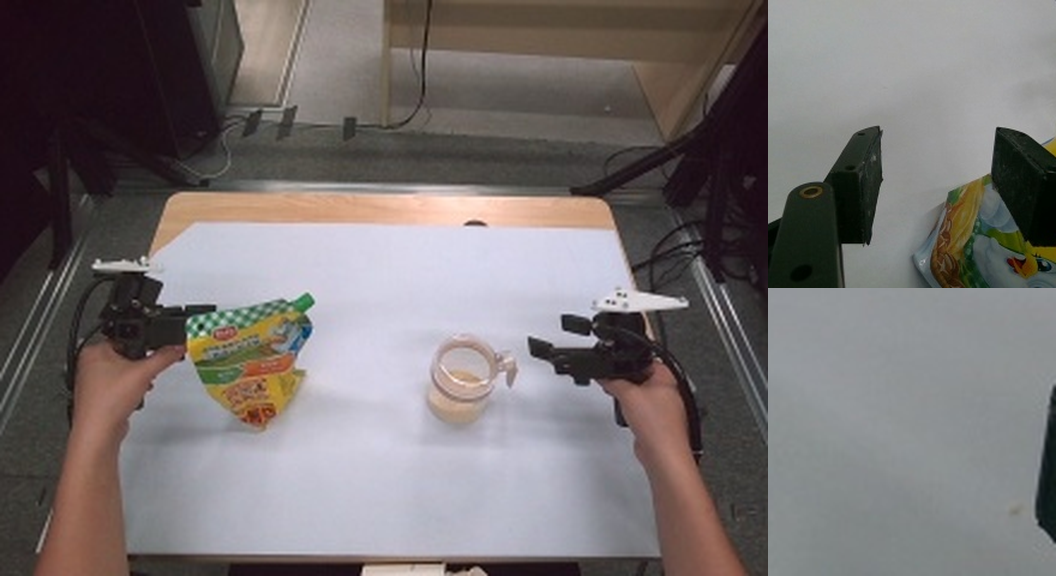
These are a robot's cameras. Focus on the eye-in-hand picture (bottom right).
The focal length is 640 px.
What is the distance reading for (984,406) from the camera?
0.193 m

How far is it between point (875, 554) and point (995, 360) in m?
0.072

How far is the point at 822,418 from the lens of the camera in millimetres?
191

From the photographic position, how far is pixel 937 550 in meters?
0.170

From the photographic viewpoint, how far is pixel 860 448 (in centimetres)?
18.6

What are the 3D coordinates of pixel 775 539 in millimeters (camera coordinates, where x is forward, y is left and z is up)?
(171, 37, -29)

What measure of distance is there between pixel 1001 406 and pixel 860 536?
0.056m

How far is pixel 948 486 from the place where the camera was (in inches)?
7.07

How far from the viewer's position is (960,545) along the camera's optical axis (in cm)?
17.1

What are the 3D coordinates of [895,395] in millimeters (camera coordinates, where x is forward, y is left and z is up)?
(195, 5, 11)

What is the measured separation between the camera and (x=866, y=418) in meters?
0.191

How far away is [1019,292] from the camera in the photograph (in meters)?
0.216

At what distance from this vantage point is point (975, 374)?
199 millimetres

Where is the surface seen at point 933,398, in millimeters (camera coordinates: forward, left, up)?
(195, -6, 10)
